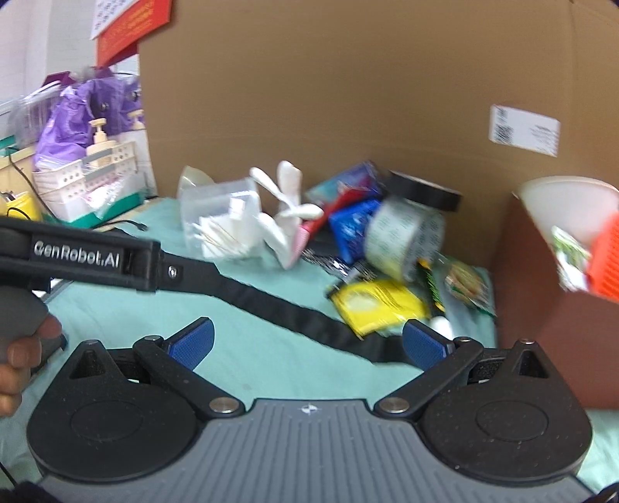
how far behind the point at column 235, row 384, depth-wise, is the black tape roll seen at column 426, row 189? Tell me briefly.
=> By about 50 millimetres.
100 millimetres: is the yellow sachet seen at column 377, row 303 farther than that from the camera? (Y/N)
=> Y.
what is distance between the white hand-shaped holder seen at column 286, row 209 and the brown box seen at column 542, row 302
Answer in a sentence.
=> I get 265 millimetres.
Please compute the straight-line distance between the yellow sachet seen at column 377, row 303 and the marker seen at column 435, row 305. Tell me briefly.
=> Around 52 millimetres, point to point.
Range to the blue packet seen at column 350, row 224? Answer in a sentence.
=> I'd say 291 millimetres.
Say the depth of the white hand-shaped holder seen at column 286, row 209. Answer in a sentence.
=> Its depth is about 317 millimetres.
